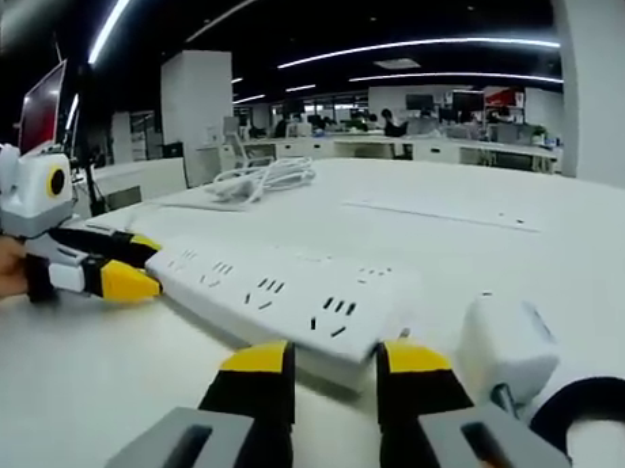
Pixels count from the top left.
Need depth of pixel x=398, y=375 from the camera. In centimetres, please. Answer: Roughly 8.3 centimetres from the viewpoint.
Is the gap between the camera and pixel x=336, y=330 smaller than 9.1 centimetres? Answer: No.
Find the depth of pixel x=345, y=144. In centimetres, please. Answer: It's roughly 273.9 centimetres from the lens.
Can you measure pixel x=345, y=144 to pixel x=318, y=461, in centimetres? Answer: Estimated: 284.8 centimetres.
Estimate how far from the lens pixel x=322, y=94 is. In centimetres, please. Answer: About 508.5 centimetres.
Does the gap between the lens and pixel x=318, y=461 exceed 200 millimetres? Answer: No.
